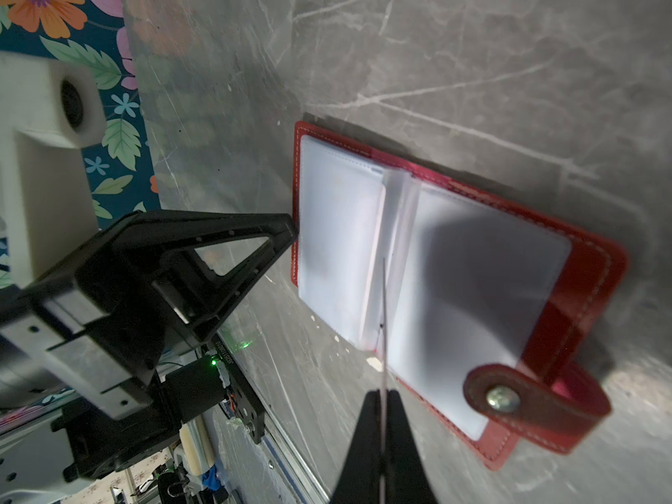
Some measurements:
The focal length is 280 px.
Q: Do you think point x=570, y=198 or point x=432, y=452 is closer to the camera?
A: point x=570, y=198
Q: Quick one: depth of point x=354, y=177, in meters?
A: about 0.125 metres
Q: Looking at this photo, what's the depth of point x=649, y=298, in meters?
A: about 0.066 metres
